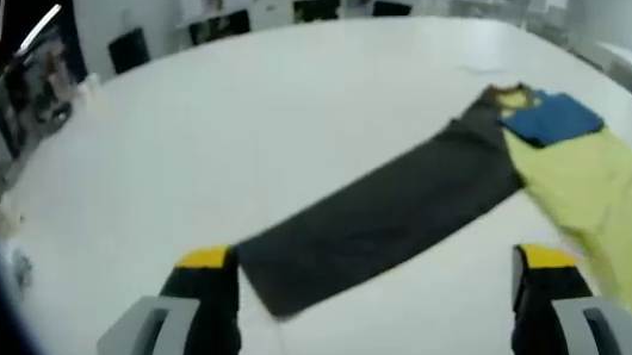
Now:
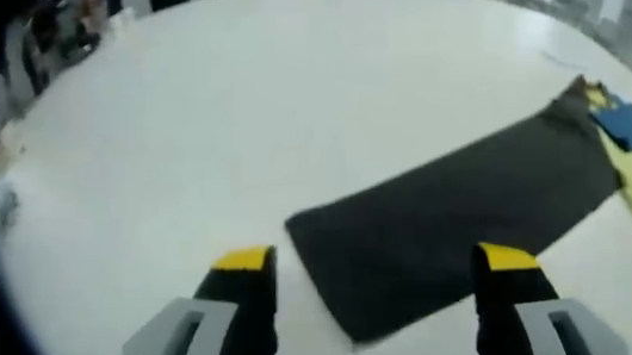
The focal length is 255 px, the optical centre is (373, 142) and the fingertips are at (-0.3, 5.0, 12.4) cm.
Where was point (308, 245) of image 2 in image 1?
[248, 264]
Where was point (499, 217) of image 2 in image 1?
[392, 229]
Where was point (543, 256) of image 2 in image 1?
[420, 259]
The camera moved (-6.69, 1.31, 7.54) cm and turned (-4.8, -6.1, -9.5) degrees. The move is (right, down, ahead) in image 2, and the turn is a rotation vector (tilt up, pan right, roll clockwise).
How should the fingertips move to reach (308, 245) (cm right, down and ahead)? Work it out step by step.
Match in image 1: (248, 264)
Lens distortion: too large to triangulate
Depth by eye ≈ 13.4 cm
Right of the camera ≈ -3.7 cm
Down from the camera ≈ 5.9 cm
Offset = (right, down, depth) - fingertips = (-3.7, 5.9, 13.4) - (-0.3, 5.0, 12.4) = (-3.4, 0.9, 1.0) cm
Between the fingers? maybe
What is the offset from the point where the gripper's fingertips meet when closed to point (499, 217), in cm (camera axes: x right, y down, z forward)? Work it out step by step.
Match in image 1: (392, 229)
Lens distortion: too large to triangulate
Depth by eye ≈ 15.5 cm
Right of the camera ≈ 8.7 cm
Down from the camera ≈ 5.2 cm
Offset = (right, down, depth) - fingertips = (8.7, 5.2, 15.5) - (-0.3, 5.0, 12.4) = (9.0, 0.2, 3.1) cm
Between the fingers? no
